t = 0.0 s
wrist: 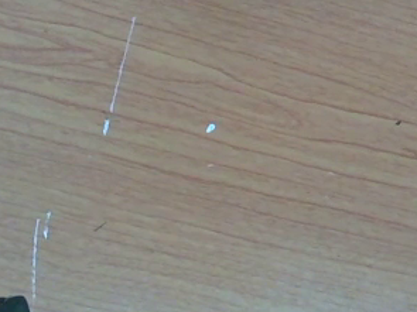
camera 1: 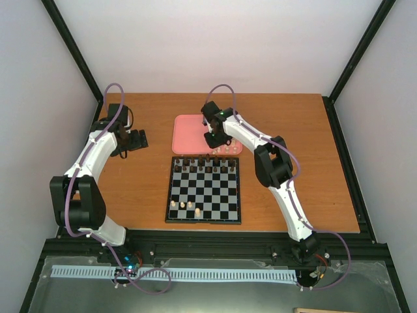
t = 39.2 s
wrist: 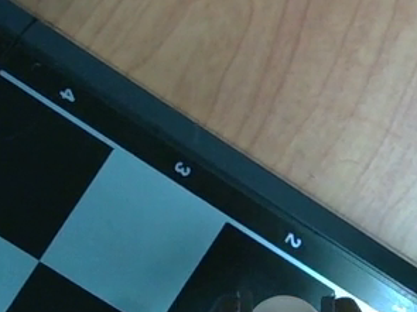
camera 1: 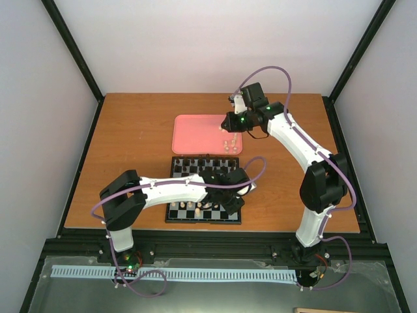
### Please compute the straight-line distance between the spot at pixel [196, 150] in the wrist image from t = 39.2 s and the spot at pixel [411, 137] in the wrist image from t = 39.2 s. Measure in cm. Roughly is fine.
6 centimeters

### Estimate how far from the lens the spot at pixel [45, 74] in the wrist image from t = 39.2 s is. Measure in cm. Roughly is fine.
13 centimeters

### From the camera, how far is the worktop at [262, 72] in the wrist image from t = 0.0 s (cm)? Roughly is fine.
21 centimeters

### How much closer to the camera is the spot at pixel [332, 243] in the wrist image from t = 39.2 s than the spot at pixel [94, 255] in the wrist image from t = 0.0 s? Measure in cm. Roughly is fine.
9 centimeters

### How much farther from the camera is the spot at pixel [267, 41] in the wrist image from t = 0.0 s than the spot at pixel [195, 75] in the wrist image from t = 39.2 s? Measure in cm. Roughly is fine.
7 centimeters

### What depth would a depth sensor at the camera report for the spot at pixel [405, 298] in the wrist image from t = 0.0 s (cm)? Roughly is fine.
22 centimeters

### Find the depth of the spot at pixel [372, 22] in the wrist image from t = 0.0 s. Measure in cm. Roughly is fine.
21 centimeters

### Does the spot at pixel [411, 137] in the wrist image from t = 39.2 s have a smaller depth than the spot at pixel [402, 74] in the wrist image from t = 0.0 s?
yes

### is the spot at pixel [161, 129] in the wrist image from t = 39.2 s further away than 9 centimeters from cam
yes

